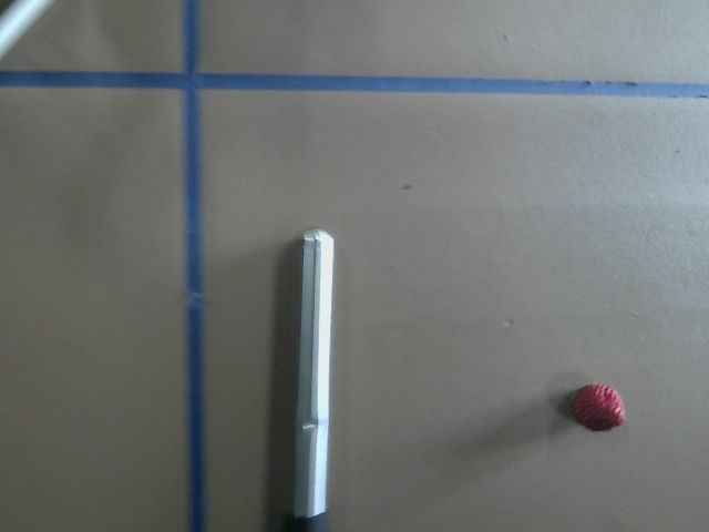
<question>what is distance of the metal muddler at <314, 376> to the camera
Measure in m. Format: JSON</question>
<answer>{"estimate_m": 0.315}</answer>
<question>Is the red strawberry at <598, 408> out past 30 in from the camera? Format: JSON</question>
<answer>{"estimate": false}</answer>
